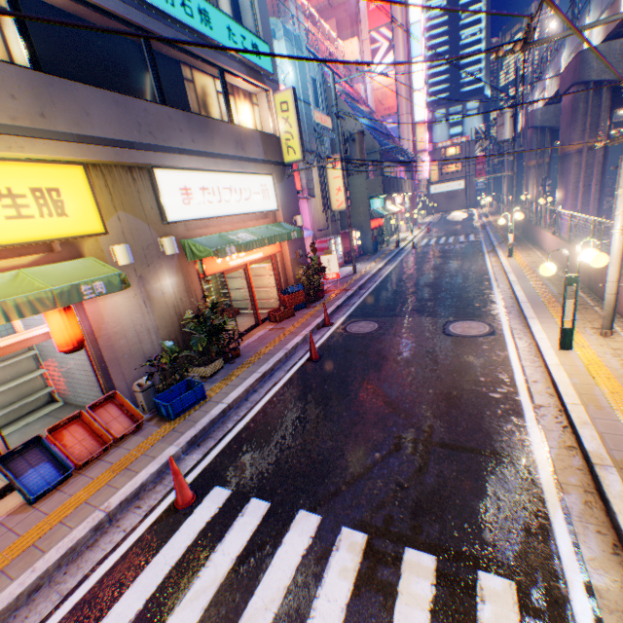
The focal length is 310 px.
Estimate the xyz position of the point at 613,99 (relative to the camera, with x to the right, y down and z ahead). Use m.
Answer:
(15.98, -11.19, 16.47)

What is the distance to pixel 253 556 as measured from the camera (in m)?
3.87

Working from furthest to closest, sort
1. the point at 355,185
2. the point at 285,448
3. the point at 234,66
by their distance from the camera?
the point at 355,185 → the point at 234,66 → the point at 285,448

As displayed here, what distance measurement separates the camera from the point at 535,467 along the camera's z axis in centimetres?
443

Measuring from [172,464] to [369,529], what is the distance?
9.52ft

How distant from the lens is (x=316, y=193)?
64.4 feet

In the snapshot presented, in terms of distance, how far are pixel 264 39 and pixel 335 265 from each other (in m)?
9.07

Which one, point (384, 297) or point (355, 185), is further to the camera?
point (355, 185)

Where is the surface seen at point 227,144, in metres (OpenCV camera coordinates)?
(-2.62, -5.19, 9.69)

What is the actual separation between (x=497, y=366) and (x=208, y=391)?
6761 mm

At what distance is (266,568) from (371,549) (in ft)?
4.18

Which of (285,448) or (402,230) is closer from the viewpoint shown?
(285,448)

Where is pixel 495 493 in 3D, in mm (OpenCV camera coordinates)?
(2466, 2427, 4164)

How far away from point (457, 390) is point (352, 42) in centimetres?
4453

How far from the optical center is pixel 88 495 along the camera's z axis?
4.96 meters

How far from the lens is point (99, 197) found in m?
6.59

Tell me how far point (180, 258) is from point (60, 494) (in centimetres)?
558

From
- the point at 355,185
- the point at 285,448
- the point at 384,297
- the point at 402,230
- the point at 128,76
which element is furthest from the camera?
the point at 402,230

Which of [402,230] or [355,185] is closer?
[355,185]

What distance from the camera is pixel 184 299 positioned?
8531 millimetres

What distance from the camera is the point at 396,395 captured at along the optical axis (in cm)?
658

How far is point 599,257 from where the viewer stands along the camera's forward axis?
5820mm

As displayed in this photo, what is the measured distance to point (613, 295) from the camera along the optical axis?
6797 millimetres
